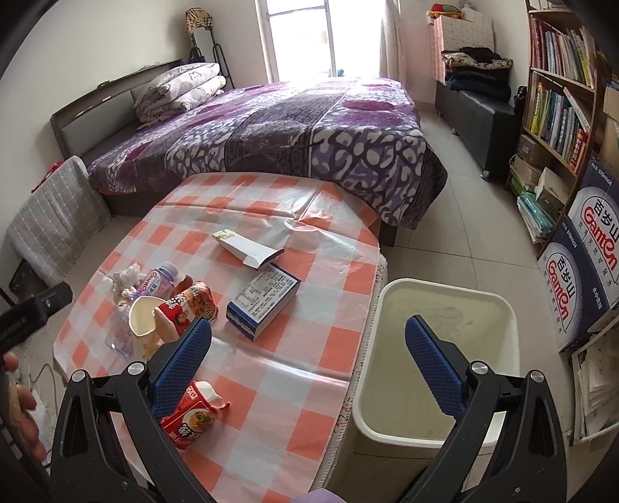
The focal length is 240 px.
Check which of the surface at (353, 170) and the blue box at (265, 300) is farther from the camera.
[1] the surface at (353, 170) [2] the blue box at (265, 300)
[1]
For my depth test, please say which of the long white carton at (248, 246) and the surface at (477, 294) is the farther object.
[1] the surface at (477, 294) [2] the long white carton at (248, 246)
[2]
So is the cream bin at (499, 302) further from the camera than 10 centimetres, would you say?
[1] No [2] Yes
[2]
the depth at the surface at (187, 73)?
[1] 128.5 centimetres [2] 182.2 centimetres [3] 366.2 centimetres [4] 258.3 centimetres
[1]
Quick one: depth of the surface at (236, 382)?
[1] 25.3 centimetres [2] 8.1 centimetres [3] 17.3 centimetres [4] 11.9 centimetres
[1]
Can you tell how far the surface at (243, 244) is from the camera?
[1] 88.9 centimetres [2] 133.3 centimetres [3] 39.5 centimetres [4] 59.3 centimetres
[3]
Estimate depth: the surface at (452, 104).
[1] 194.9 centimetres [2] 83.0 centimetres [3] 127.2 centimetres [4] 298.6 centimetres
[3]
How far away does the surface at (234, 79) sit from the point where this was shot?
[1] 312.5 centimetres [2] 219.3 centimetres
[2]
